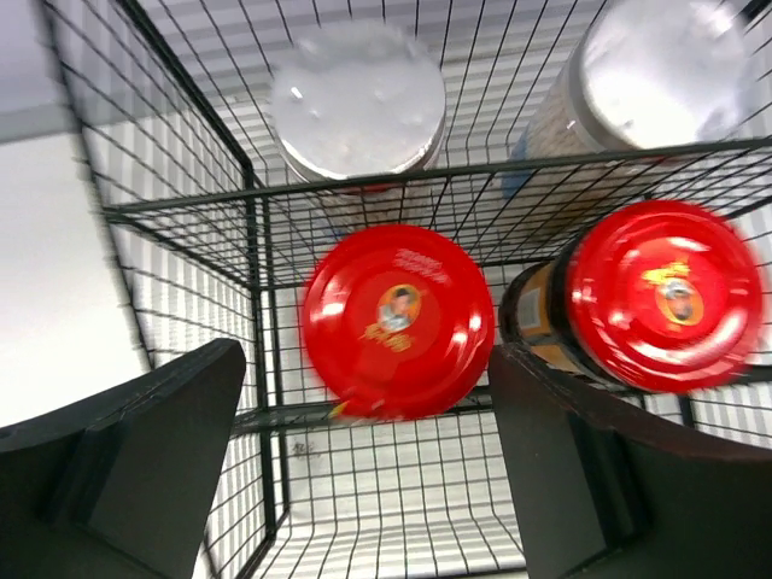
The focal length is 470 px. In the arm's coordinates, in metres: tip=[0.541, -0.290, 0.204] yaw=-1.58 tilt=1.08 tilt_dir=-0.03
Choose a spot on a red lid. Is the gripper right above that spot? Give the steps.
Red lid: pixel (398, 306)
Spot straight below the gripper: (363, 351)
Error right in the image ~ 0.012 m
Error up in the image ~ 0.015 m
Image right, in the arm's axes = (cos(yaw), sin(yaw)) = (cos(-1.58), sin(-1.58)) = (-0.009, -1.000)
Image up, in the arm's axes = (-sin(yaw), cos(yaw)) = (1.000, -0.009)
Move = error right * image right + error up * image up = 0.012 * (-0.009, -1.000) + 0.015 * (1.000, -0.009) = (0.015, -0.012) m
Goal = tip + move = (0.541, -0.290) + (0.015, -0.012) = (0.556, -0.302) m
Length of the move = sqrt(0.015**2 + (-0.012)**2) = 0.019 m
Lined up (within 0.02 m)? 0.019 < 0.02, so yes
